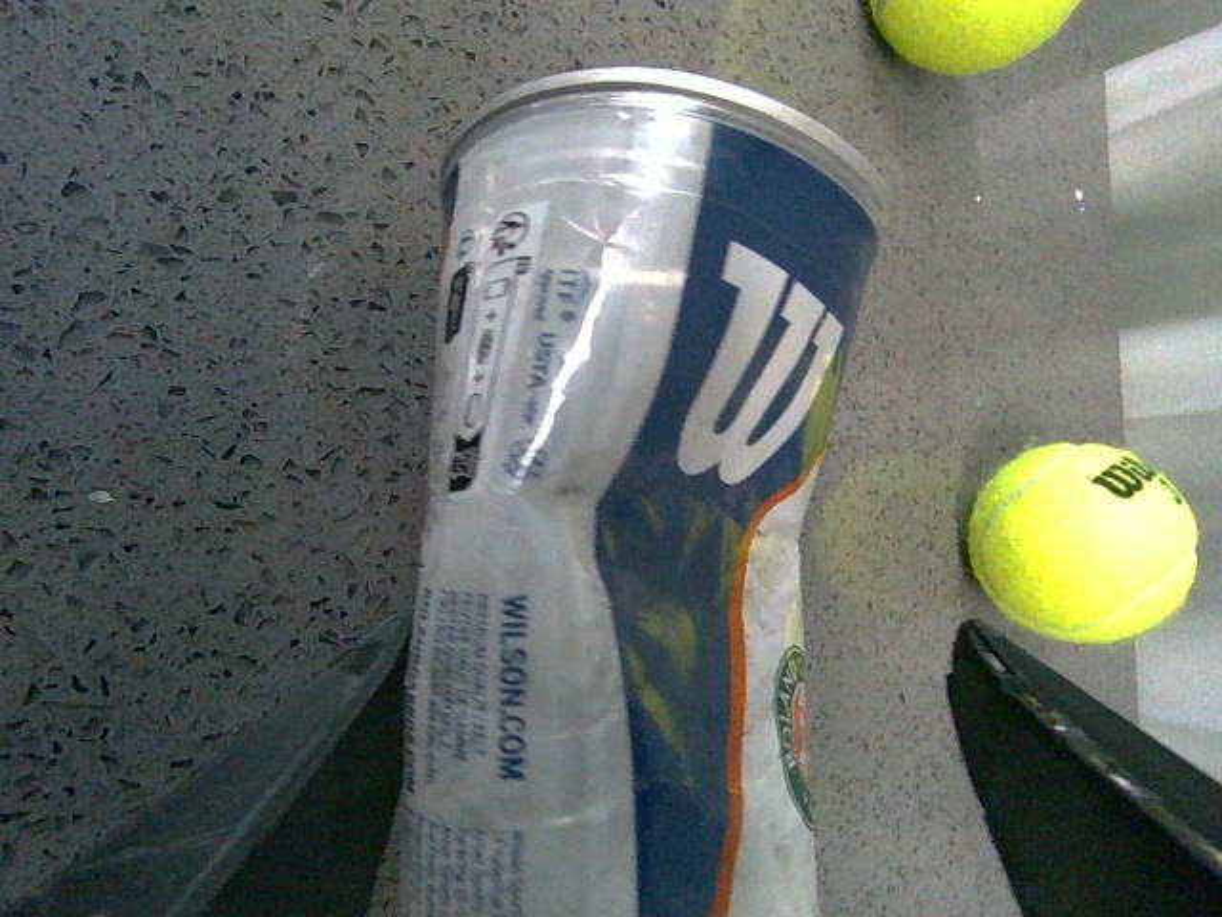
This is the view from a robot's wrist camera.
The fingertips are 2.2 inches off the counter.
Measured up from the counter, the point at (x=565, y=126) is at 2.4 inches.
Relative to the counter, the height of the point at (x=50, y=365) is 0.0 inches.
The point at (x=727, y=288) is 2.9 inches above the counter.
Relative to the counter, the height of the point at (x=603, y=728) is 2.7 inches.
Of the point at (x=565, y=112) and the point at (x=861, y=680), the point at (x=565, y=112) is higher.
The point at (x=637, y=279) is 2.7 inches above the counter.
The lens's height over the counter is 5.1 inches.
